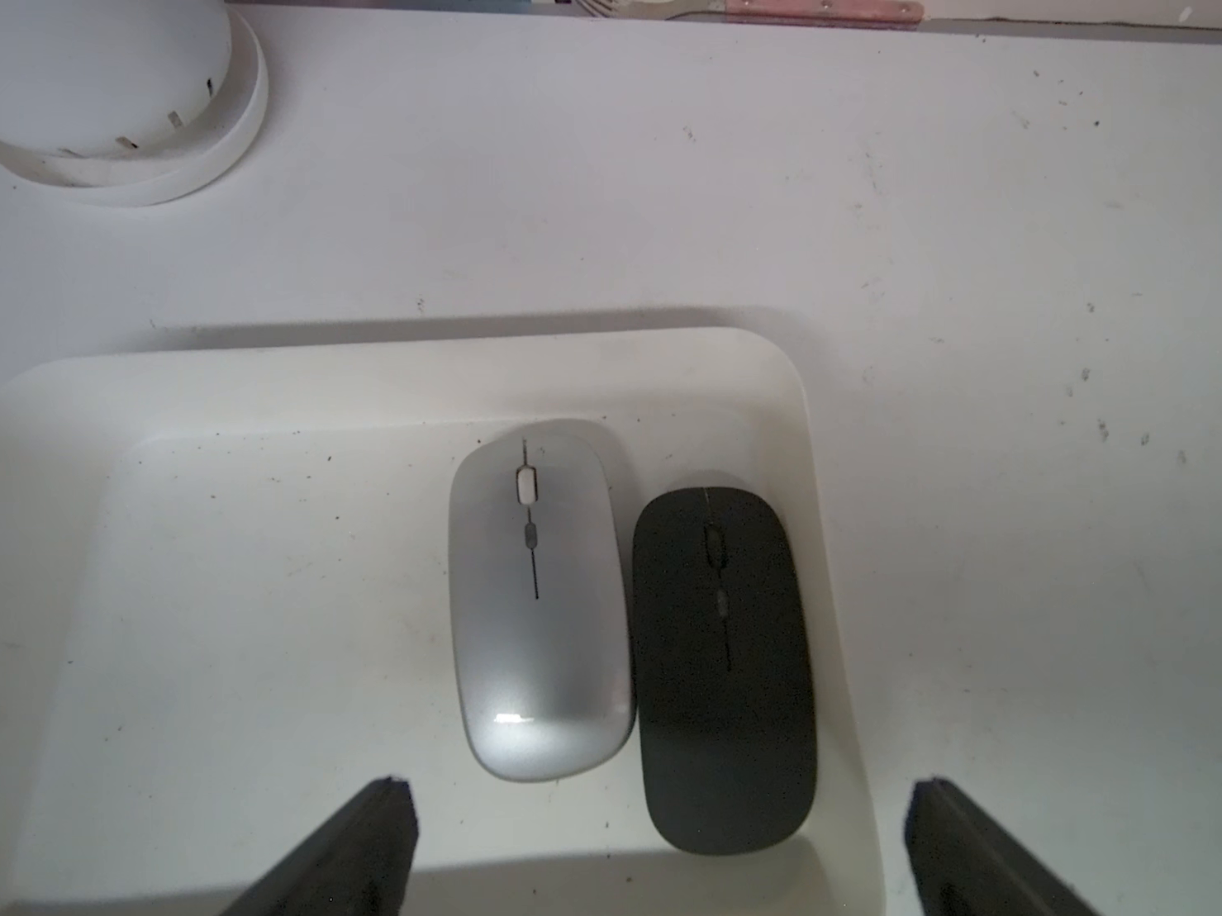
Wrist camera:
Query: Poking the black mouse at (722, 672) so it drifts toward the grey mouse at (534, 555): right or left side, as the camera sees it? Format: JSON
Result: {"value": "right"}
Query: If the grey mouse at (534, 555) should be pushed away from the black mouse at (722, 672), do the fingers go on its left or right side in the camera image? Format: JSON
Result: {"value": "right"}
